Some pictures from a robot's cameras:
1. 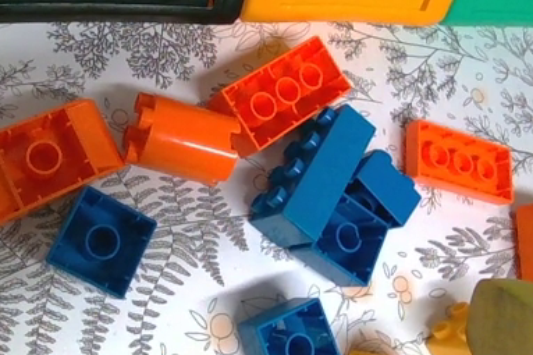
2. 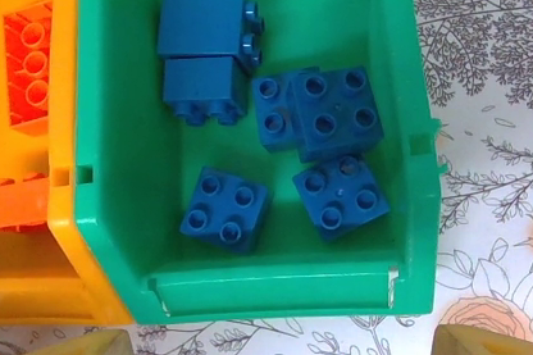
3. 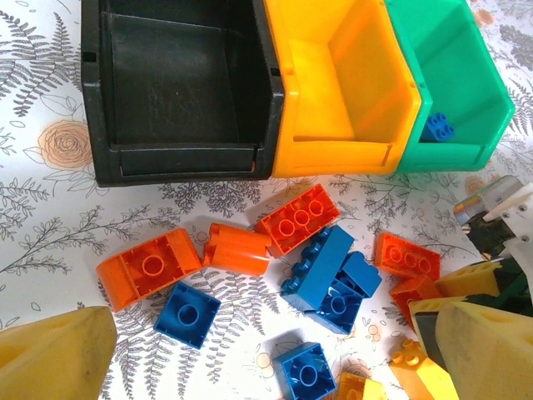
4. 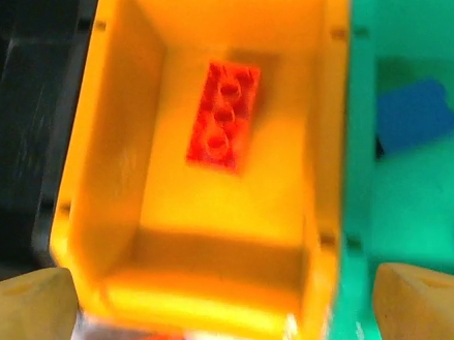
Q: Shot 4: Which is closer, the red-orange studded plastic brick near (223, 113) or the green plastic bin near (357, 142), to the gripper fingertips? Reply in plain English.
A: Checking the red-orange studded plastic brick near (223, 113) against the green plastic bin near (357, 142), the one nearer my gripper is the green plastic bin.
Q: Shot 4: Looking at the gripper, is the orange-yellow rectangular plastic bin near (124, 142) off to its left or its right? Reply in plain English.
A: To reach the orange-yellow rectangular plastic bin near (124, 142), the hand has to go left.
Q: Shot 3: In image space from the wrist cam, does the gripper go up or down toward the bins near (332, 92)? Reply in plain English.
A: To aim directly at the bins near (332, 92), the end effector must shift, in its own camera frame, up.
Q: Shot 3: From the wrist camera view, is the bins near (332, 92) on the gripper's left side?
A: No.
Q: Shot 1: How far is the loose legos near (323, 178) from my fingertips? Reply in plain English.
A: The loose legos near (323, 178) sits 150 millimeters from the gripper's fingertips.
